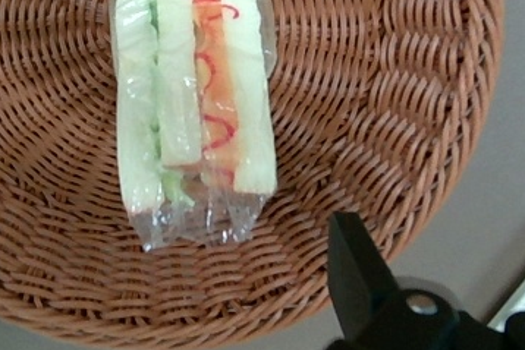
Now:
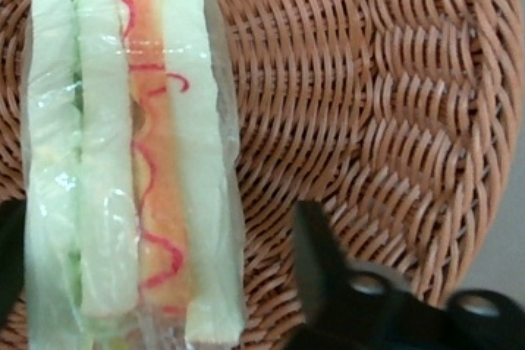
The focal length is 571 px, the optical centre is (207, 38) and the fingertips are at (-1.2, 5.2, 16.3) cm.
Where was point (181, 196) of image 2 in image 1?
[233, 88]
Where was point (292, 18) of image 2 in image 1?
out of view
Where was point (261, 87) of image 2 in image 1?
[287, 38]
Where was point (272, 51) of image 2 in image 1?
[297, 9]
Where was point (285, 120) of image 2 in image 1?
[305, 69]
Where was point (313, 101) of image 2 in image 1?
[329, 53]
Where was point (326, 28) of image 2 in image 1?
out of view
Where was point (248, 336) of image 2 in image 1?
[266, 248]
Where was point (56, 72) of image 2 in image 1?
[137, 1]
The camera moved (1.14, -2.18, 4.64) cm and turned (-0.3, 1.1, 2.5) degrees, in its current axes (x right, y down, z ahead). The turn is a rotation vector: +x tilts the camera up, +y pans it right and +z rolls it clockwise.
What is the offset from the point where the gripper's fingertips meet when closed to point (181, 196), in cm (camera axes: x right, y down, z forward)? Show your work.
In image 1: (233, 88)
Lens distortion: small
With the camera's turn undone = (233, 88) rotated by (0.3, -1.1, -2.5) degrees = (224, 84)
Disparity in y = 84 - 196 = -112 px
Pixels from centre = 84 - 38 = 46 px
Depth = (focal length * move down - pixels from centre * move ahead) / disparity = (571 * (-2.18) - 46 * 4.64) / (-112) = (-1244.78 - 213.44) / (-112) = -1458.22 / (-112) = 13.0 cm
Right of the camera = (x - centre x) * depth / focal length = (181 - 207) * 13.0 / 571 = -0.6 cm
Down from the camera = (y - centre y) * depth / focal length = (196 - 38) * 13.0 / 571 = 3.6 cm
From the fingertips = (right, down, depth) - fingertips = (-0.6, 3.6, 13.0) - (-1.2, 5.2, 16.3) = (0.6, -1.6, -3.3) cm
Between the fingers? no
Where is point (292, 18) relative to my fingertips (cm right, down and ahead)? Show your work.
In image 1: out of view, so can't triangulate
Depth by eye ~ 22.3 cm
Right of the camera = (x - centre x) * depth / focal length = (292 - 207) * 22.3 / 571 = 3.3 cm
Down from the camera = (y - centre y) * depth / focal length = (18 - 38) * 22.3 / 571 = -0.8 cm
From the fingertips = (right, down, depth) - fingertips = (3.3, -0.8, 22.3) - (-1.2, 5.2, 16.3) = (4.5, -6.0, 6.0) cm
Between the fingers? no
